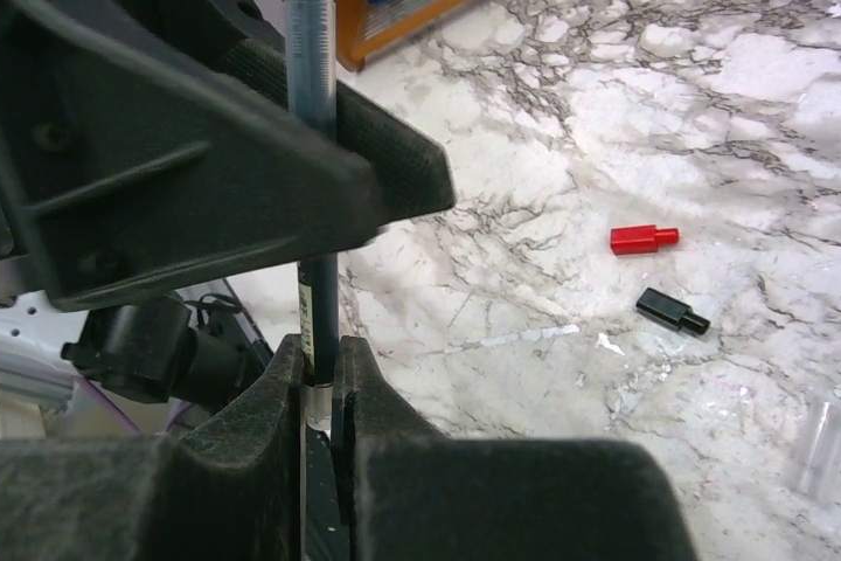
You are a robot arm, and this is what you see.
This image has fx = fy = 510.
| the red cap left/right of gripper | Right |
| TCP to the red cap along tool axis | 12 centimeters |
